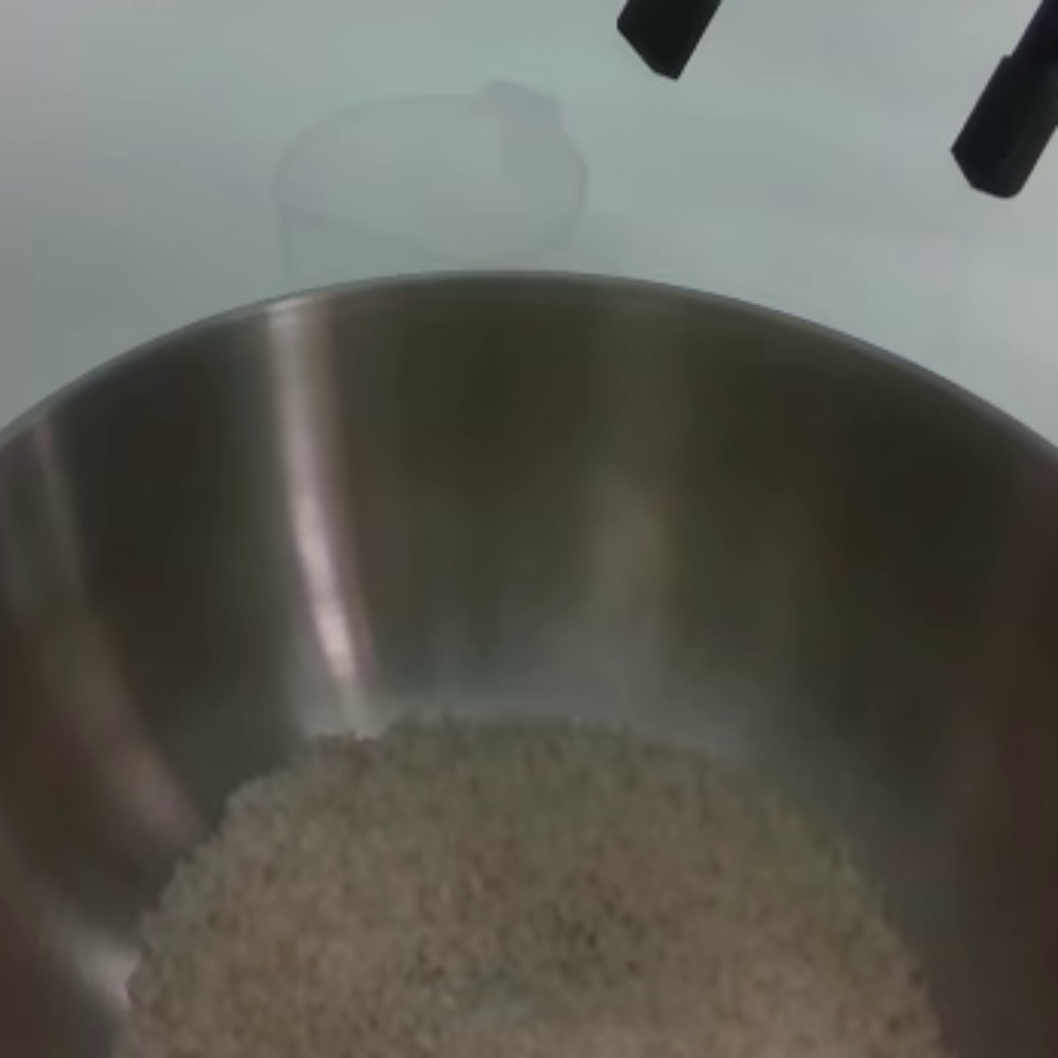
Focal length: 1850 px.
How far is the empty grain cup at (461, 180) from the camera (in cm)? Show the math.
Actual size ≈ 9.4 cm
Edge pixels: (273, 194), (586, 172)
Size in the image = √((586 − 273)² + (194 − 172)²) = 314 px
Depth = focal length × actual size / size in the image = 1850 × 9.4 / 314 = 55.4 cm
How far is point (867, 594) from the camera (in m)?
0.36
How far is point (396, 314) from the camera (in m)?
0.37
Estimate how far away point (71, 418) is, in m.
0.34
